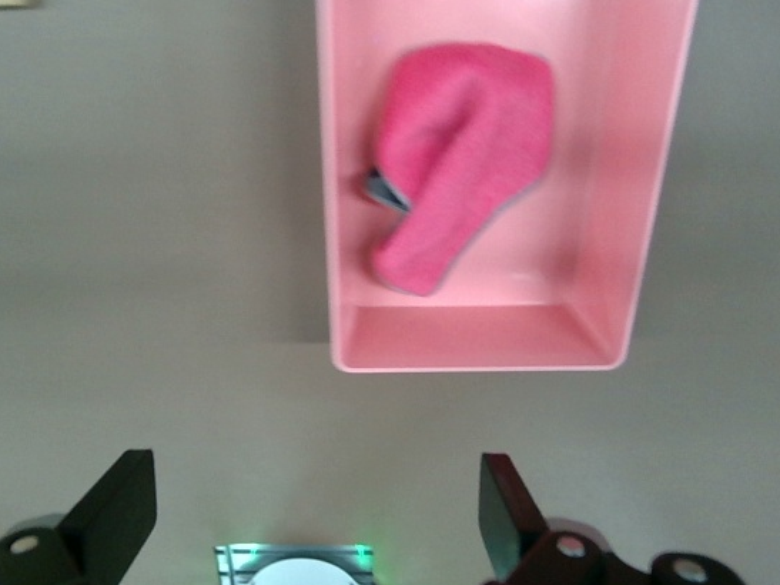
Prompt: Specify the displacement of the fingertips to the cloth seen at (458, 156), resolved along the gripper's left-right, up-down and forward-back axes.
(a) right 94 mm / down 114 mm / forward 301 mm (b) left 94 mm / up 114 mm / forward 301 mm (c) left 94 mm / down 114 mm / forward 301 mm (d) right 94 mm / up 114 mm / forward 301 mm
Response: (d)

Prompt: In 3D, how far are the fingertips from the bin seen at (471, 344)?
(a) 482 mm (b) 343 mm
Response: (b)

